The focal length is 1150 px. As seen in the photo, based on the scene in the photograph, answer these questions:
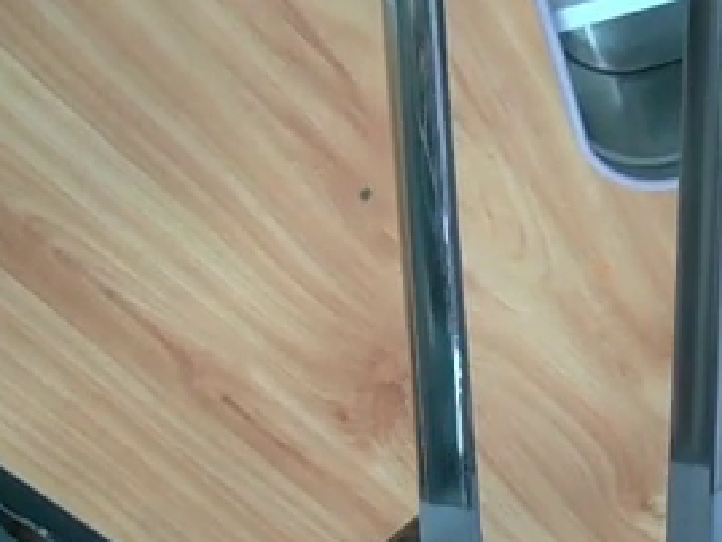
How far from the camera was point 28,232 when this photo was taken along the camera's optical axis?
0.332 m

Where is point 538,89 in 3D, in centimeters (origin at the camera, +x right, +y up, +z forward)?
(4.6, 4.7, 30.2)

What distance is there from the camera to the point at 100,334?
354 millimetres

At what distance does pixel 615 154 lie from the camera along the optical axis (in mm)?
248

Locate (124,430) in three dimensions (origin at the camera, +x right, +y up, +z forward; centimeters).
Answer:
(-7.0, -5.0, 38.0)

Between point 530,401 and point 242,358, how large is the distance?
9.0cm

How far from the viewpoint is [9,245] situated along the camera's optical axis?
33.5 cm

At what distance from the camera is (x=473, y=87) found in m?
0.302

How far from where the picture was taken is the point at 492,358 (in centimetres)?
36.1

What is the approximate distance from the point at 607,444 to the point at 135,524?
161 millimetres

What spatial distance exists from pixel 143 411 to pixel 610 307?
0.146 m

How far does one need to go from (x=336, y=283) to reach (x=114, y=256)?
0.194 feet

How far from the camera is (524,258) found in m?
0.337

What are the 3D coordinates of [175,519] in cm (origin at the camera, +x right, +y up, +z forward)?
(-6.0, -8.4, 40.6)

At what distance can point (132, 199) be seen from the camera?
1.069 feet

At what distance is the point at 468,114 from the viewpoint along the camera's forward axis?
30.7 cm

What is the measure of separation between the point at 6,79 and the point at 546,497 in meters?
0.216

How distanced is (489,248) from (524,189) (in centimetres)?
2.2
